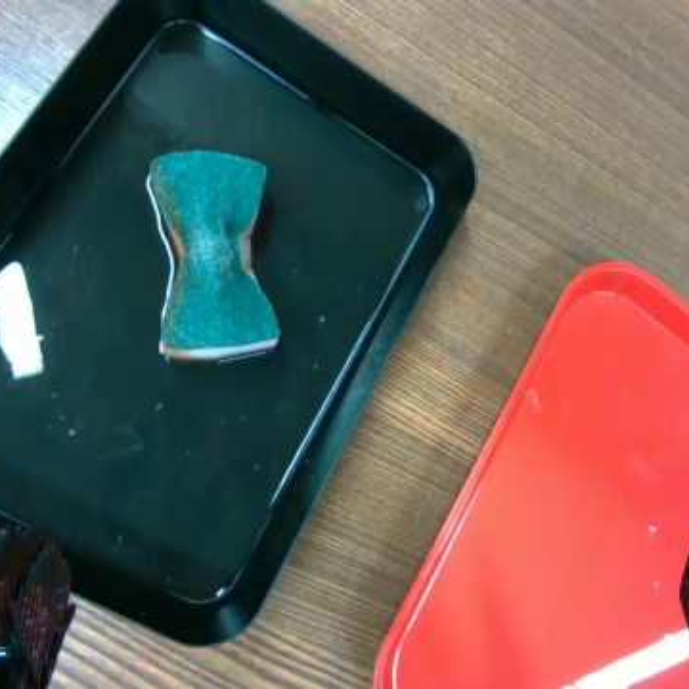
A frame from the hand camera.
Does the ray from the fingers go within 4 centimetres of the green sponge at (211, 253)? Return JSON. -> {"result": false}
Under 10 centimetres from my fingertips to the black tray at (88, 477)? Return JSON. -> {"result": false}
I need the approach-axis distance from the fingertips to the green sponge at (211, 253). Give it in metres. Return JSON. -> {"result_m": 0.199}
